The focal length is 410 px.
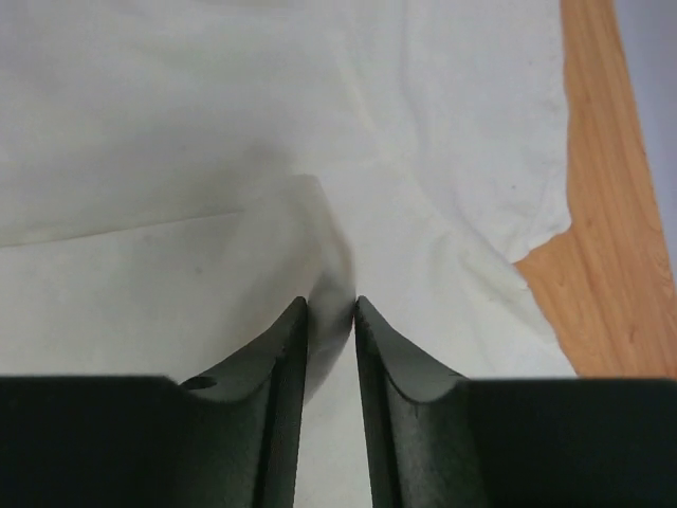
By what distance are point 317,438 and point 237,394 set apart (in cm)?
14.6

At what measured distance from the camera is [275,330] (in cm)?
10.8

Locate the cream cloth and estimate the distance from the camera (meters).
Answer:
(212, 127), 0.150 meters

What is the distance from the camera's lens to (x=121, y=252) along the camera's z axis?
0.458ft

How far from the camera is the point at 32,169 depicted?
123 millimetres

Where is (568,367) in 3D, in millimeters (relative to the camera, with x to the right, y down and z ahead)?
(187, 92, 323)

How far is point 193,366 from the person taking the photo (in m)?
0.158

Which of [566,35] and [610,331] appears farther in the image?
[610,331]

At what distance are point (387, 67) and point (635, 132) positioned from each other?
0.873 feet

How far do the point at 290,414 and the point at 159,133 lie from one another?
102mm

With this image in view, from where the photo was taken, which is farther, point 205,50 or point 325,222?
point 325,222

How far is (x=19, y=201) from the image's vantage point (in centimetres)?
12.3

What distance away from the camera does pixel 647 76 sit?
32.6cm

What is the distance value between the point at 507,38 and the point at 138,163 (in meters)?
0.209

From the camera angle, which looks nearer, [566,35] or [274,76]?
[274,76]

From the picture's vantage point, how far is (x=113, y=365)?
143 millimetres

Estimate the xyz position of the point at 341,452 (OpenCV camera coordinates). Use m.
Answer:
(0.004, 0.100, 0.203)

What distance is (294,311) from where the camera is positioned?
0.127 m
